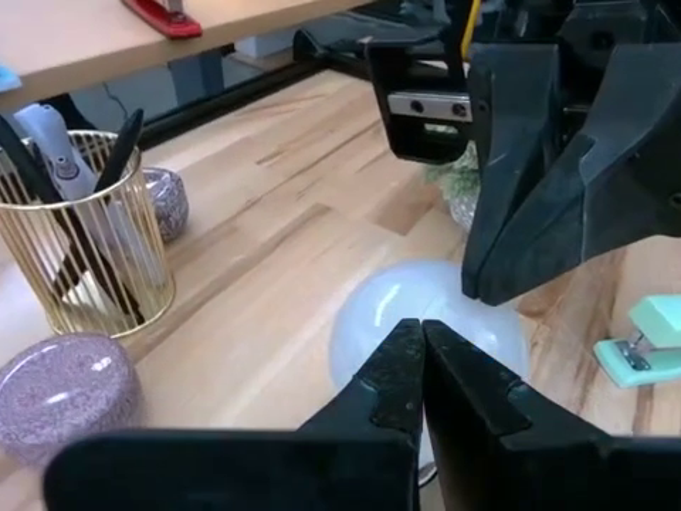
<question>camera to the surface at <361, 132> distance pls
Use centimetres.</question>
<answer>49.5 centimetres</answer>
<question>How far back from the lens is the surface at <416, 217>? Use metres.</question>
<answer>0.386 metres</answer>
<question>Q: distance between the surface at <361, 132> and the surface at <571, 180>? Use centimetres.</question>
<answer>38.5 centimetres</answer>
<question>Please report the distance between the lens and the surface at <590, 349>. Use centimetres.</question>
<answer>28.8 centimetres</answer>
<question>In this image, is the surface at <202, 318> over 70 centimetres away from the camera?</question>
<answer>no</answer>
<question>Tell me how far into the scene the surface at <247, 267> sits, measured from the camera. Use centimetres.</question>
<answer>33.1 centimetres</answer>
